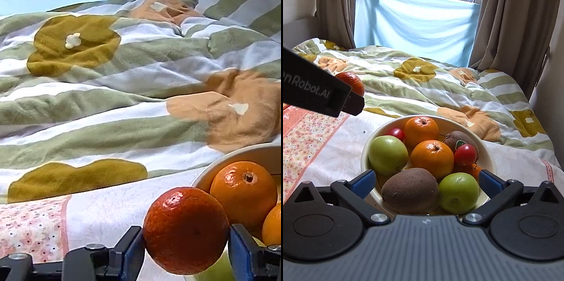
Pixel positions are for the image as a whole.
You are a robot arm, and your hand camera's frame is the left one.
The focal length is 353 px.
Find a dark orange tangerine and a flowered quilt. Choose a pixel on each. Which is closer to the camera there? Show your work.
Dark orange tangerine: at (186, 229), depth ≈ 13.5 cm
Flowered quilt: at (98, 100), depth ≈ 72.5 cm
Depths: 13.5 < 72.5
Answer: dark orange tangerine
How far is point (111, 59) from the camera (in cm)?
78.3
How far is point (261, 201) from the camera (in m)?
0.28
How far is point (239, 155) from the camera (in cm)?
32.6
